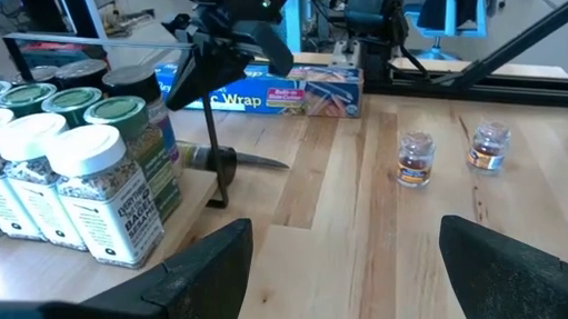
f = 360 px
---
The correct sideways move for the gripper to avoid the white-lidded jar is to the right.
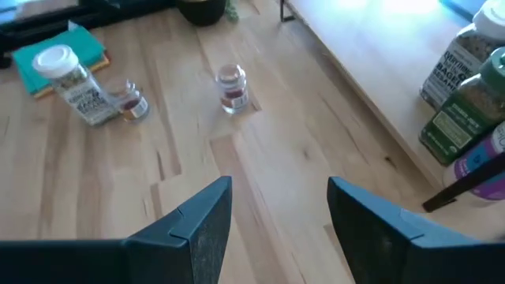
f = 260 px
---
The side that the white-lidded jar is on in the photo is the left.
